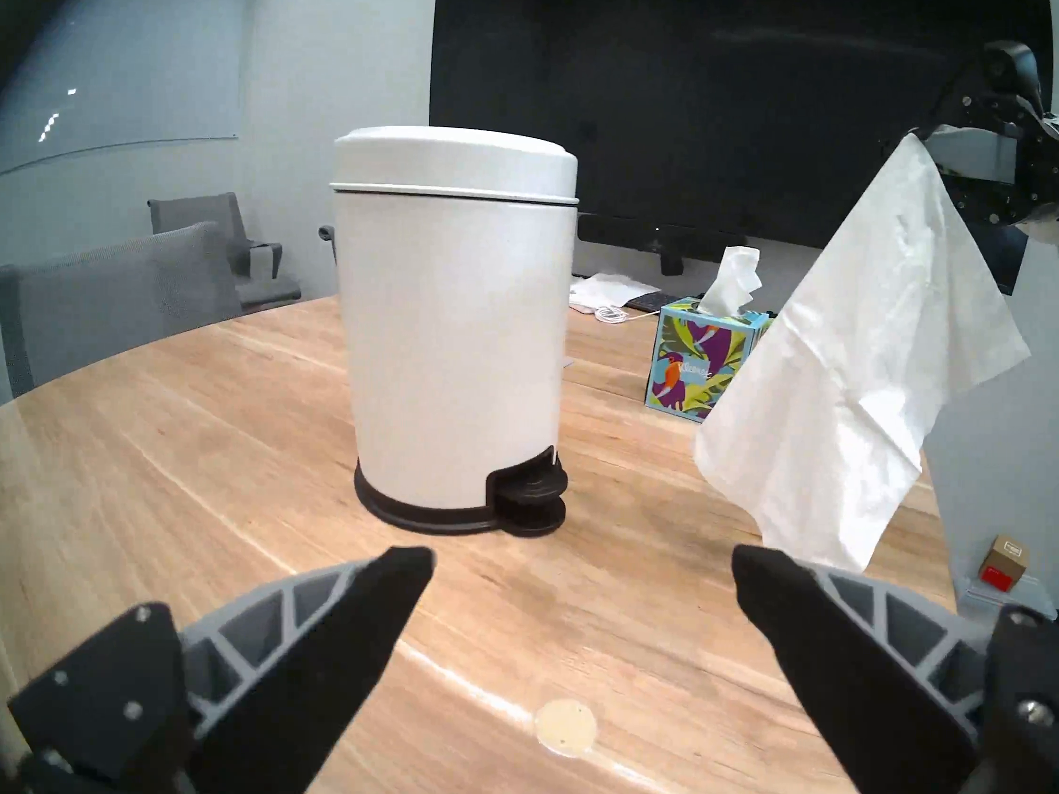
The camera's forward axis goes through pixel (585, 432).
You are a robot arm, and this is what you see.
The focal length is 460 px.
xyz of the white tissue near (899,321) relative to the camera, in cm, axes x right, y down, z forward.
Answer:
(14.4, -5.1, 19.9)
